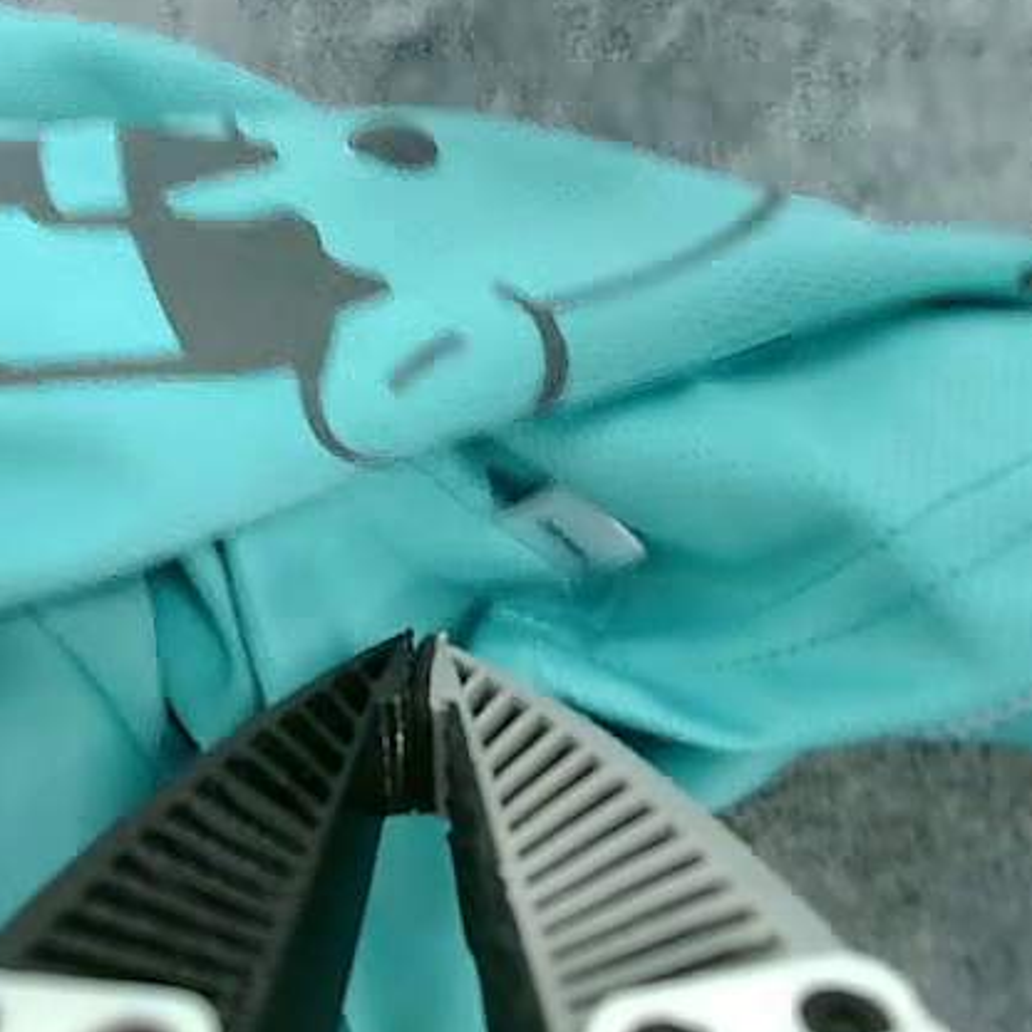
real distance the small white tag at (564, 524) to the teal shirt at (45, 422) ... 0.061 m
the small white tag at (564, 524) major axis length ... 0.015 m
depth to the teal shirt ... 0.125 m
